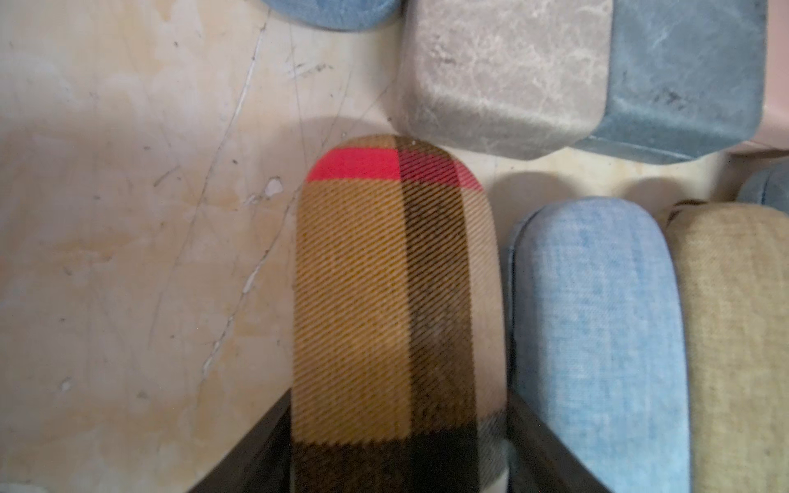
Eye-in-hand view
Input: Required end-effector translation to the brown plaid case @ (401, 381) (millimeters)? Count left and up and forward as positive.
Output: (-1, 30, -17)
